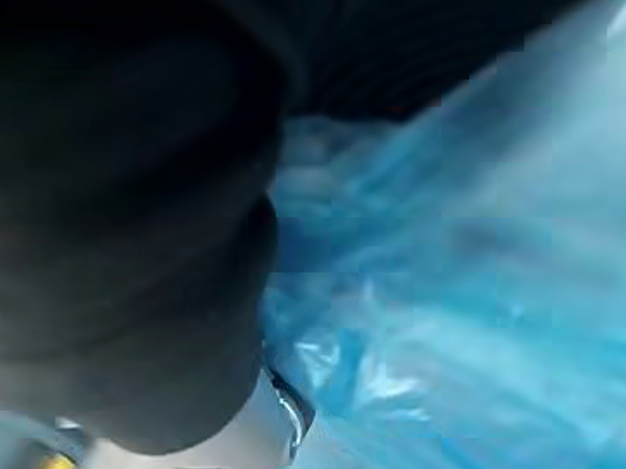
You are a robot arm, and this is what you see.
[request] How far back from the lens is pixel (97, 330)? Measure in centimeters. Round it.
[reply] Approx. 11 centimeters.
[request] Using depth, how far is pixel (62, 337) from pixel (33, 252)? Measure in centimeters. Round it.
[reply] Approx. 2 centimeters.
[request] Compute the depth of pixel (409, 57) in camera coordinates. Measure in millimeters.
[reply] Approx. 127 millimeters.
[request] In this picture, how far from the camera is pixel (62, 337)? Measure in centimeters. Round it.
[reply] Approx. 10 centimeters.
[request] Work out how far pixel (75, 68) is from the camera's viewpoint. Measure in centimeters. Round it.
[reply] Approx. 8 centimeters.
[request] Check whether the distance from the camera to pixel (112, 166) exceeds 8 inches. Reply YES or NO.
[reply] NO.
